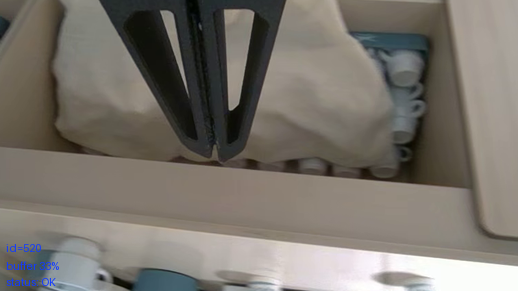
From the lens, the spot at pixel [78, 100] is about 940 mm away.
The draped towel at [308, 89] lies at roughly 875 mm from the camera.
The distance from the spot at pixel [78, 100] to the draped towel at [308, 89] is 483 mm.
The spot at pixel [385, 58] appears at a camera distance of 901 mm.
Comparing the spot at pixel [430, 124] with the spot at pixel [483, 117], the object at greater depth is the spot at pixel [430, 124].
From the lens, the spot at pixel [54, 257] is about 703 mm away.
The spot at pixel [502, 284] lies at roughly 637 mm from the camera.
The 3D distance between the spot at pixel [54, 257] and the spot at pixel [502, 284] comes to 662 mm.
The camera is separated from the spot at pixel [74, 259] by 697 mm.
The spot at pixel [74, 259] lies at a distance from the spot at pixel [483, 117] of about 659 mm.
